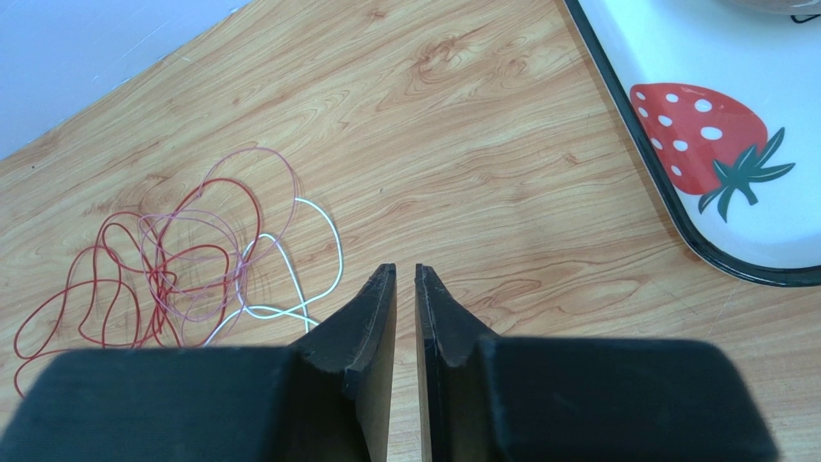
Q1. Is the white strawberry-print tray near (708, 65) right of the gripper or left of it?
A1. right

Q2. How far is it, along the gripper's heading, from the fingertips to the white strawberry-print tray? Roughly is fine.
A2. 134 millimetres

